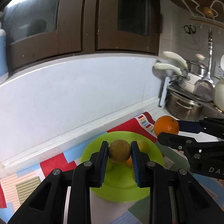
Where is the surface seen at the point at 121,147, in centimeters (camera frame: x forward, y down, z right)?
(10.6, 3.7, 1.0)

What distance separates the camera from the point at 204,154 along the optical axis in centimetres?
6.4

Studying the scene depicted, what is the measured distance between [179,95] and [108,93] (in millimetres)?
303

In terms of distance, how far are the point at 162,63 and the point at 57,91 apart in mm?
367

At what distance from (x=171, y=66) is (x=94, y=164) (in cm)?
42.2

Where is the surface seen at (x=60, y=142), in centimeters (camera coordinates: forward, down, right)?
(27.1, 8.5, -14.9)

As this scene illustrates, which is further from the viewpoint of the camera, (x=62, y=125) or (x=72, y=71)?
(x=62, y=125)

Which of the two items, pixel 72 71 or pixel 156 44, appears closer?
pixel 72 71

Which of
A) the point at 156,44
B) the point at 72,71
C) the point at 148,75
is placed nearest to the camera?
the point at 72,71

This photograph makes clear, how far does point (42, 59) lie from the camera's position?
210 mm

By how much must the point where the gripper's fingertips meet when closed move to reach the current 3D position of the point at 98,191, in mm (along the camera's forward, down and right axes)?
(55, 132, -42)

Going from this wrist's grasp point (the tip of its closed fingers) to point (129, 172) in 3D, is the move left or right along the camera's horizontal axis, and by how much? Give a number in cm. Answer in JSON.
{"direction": "right", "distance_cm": 3.4}

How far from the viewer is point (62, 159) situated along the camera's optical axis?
0.257 metres

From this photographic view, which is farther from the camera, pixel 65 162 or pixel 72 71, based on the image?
pixel 65 162

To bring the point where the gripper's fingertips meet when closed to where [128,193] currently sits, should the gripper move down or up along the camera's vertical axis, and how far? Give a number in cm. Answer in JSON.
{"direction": "down", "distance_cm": 13.9}

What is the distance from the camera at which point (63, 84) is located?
8.72 inches

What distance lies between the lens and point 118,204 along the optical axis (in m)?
0.168

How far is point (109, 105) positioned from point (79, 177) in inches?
11.23

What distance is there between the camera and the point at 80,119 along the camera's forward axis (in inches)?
11.62

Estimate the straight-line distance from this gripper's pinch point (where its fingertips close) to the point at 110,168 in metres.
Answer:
0.145

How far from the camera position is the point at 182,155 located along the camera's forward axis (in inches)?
10.30

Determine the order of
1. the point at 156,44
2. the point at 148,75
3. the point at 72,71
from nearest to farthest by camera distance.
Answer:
the point at 72,71, the point at 148,75, the point at 156,44

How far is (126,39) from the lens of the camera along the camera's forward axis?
0.324 metres

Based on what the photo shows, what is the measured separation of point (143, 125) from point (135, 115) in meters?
0.052

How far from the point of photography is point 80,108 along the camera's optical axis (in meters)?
0.280

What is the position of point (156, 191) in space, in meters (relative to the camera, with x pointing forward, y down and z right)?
(0.047, 0.049, 0.027)

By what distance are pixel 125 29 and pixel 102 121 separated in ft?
1.137
